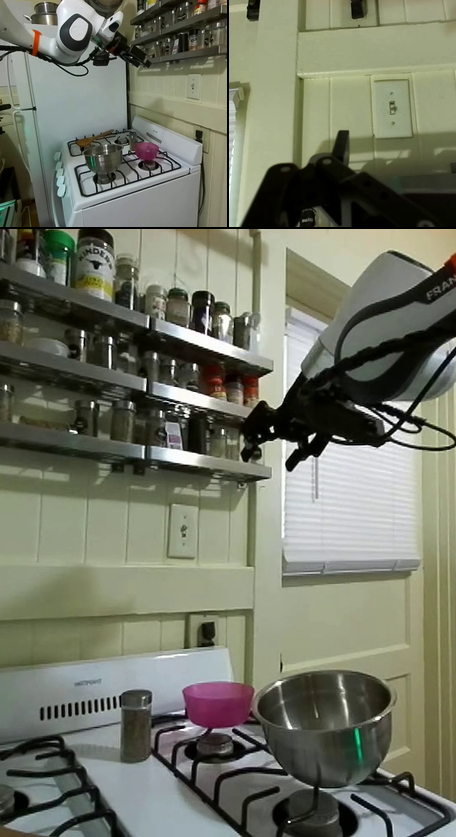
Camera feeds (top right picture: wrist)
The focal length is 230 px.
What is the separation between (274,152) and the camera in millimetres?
440

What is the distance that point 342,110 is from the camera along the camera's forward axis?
46.1 centimetres

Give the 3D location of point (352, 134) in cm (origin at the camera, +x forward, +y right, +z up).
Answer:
(44.5, 1.9, -4.0)

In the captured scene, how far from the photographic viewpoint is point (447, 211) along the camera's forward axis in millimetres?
82

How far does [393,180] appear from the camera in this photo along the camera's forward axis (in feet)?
1.30

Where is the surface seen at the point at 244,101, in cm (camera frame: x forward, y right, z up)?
(59.2, -23.7, 3.0)

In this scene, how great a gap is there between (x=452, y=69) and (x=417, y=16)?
0.464 ft

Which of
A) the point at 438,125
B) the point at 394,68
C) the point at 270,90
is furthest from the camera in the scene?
the point at 270,90

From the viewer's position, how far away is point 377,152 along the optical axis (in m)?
0.43

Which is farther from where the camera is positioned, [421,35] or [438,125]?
[421,35]

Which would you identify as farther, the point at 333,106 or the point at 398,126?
the point at 333,106

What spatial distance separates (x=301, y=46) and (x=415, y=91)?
256 mm

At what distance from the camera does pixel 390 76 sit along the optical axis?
457mm

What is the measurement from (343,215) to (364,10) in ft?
1.56

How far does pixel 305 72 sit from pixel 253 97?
116 mm

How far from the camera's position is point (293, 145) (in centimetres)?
43.9

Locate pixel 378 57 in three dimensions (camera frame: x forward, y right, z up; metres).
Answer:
(0.459, 0.071, 0.112)

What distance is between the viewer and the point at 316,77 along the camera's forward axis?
48.7cm

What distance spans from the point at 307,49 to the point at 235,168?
1.061ft

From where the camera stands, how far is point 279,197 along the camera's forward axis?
0.305 ft

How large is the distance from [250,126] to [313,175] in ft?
1.27

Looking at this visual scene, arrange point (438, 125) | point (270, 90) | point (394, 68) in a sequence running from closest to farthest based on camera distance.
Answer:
point (438, 125) < point (394, 68) < point (270, 90)
